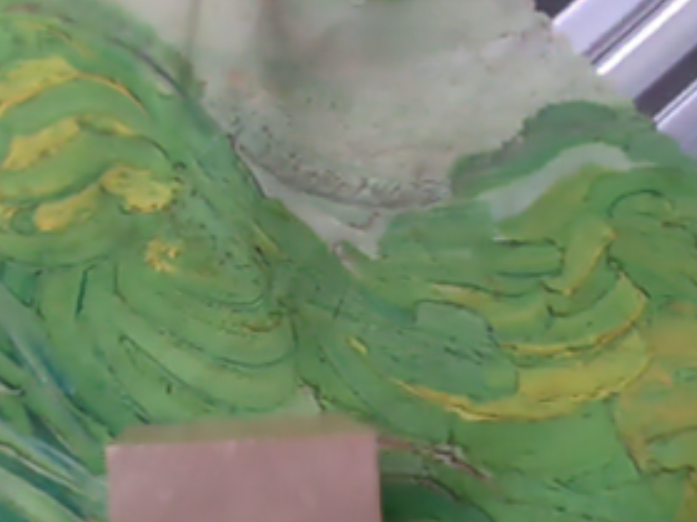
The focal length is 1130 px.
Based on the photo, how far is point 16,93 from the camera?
0.291 meters

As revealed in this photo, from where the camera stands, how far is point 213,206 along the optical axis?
294 mm

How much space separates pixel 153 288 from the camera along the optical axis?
29.2 cm

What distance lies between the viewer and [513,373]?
0.303 meters

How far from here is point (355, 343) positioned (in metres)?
0.299

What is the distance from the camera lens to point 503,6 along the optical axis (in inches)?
12.07

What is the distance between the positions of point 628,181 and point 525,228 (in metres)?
0.031

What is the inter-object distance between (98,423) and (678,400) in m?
0.150

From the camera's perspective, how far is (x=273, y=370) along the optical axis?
295mm

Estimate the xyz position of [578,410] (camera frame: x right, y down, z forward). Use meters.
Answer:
(0.060, 0.039, 0.301)

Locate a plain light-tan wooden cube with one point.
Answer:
(246,518)

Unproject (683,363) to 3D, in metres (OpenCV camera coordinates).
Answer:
(0.087, 0.027, 0.302)

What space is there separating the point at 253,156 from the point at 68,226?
0.052m

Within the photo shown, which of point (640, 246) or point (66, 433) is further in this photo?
point (640, 246)

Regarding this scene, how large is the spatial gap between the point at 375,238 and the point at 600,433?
0.252 ft

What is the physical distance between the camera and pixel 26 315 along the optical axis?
0.288 m
